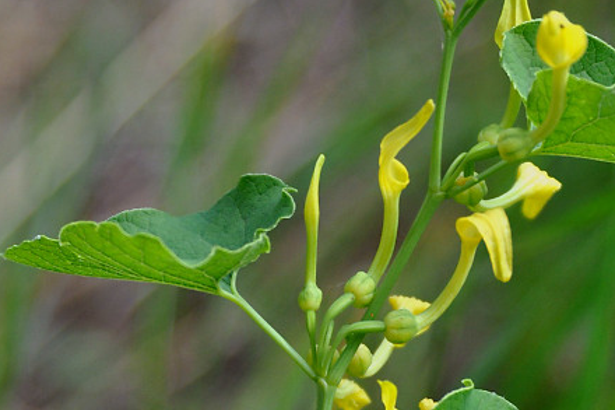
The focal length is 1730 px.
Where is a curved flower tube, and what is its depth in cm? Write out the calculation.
Position in the image: (394, 184)
Edge pixels: (375, 279), (427, 101)
Apparent size = sqrt((427 - 375)**2 + (279 - 101)**2) = 185 px
Real size ~ 3.0 cm
Depth = focal length * real size / apparent size = 1730 * 3.0 / 185 = 28.1 cm
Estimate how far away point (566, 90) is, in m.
0.254
